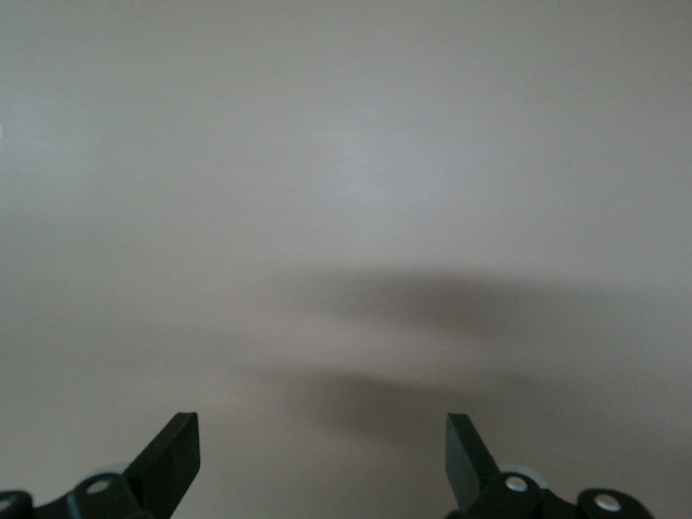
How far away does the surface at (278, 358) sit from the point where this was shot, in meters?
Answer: 0.278 meters
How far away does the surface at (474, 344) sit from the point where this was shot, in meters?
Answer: 0.255 meters
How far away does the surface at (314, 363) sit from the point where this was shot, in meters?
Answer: 0.274 meters
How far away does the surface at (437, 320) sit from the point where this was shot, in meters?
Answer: 0.257 meters
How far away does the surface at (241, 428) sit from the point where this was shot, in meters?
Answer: 0.289 meters
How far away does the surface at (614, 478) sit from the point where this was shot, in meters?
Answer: 0.249 meters
